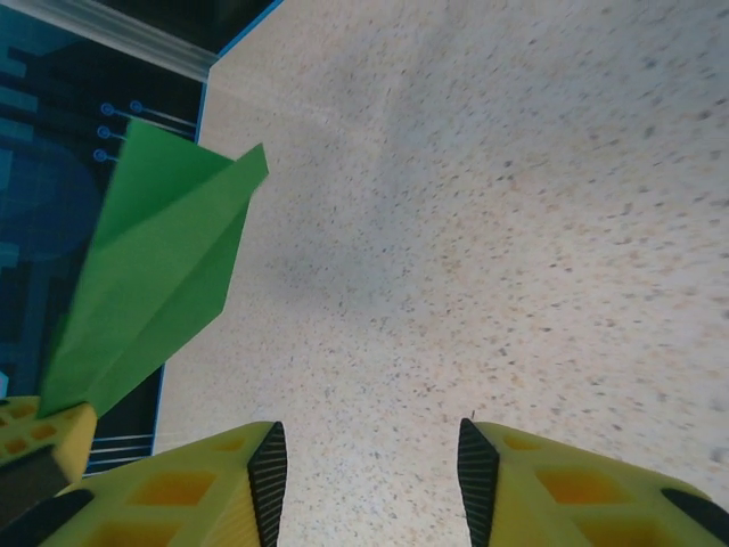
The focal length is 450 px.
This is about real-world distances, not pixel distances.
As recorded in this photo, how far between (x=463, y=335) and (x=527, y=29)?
0.181m

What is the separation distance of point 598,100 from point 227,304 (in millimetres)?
452

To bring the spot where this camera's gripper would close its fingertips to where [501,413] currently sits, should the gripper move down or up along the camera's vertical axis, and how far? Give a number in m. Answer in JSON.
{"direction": "down", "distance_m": 0.037}

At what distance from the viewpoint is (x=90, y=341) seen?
225 mm

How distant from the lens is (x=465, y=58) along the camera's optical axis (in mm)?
289

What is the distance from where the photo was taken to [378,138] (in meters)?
0.350

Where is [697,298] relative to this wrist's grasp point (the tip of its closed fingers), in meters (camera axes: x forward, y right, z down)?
(0.082, 0.130, -0.027)

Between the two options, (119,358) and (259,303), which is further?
(259,303)

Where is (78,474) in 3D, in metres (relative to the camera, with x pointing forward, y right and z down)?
(0.224, -0.146, 0.100)

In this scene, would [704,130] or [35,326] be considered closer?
[704,130]

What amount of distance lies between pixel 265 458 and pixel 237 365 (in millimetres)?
444

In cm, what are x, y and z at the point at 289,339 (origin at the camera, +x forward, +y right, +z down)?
(41.7, -7.1, 5.7)

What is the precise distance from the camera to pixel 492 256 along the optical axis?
0.253 m

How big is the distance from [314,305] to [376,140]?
0.148 m

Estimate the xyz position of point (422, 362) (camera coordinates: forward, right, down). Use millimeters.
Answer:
(285, 36, 54)

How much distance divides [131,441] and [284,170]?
0.539 m

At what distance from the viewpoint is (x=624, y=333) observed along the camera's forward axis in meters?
0.194

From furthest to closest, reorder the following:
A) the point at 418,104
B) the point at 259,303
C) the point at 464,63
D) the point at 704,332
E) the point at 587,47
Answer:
the point at 259,303
the point at 418,104
the point at 464,63
the point at 587,47
the point at 704,332

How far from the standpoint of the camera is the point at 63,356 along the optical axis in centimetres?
21.8

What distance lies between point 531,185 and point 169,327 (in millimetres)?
221

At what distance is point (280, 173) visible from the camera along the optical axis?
0.476 m

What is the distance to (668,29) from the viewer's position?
7.71 inches

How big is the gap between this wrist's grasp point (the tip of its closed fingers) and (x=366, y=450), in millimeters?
240

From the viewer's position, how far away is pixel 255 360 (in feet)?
1.529

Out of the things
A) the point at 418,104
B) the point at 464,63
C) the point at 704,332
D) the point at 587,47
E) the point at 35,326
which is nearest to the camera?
the point at 704,332

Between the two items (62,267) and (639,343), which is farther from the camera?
(62,267)

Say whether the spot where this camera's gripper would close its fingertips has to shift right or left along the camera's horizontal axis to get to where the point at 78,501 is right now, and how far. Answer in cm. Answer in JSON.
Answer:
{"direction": "left", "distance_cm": 4.1}
